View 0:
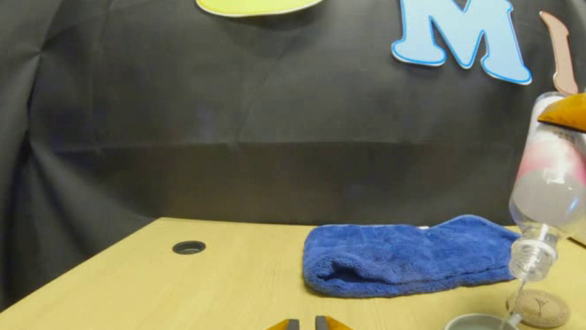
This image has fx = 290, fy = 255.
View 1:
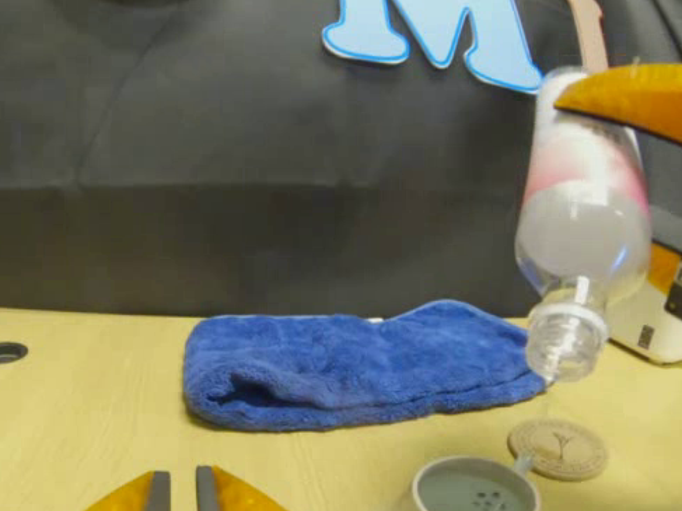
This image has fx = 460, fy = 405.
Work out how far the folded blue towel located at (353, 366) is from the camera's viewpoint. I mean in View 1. 0.377 meters
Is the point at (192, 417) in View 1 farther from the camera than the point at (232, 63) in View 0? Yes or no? no
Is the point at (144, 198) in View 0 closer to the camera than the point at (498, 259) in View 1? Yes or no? yes
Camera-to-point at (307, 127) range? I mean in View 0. 0.539 meters
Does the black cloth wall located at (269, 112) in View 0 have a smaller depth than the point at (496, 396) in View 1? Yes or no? no
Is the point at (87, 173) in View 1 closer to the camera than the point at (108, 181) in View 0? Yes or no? yes
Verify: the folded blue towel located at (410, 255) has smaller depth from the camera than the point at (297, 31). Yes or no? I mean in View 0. yes
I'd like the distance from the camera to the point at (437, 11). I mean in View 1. 0.567 meters
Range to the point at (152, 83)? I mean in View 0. 0.538 meters
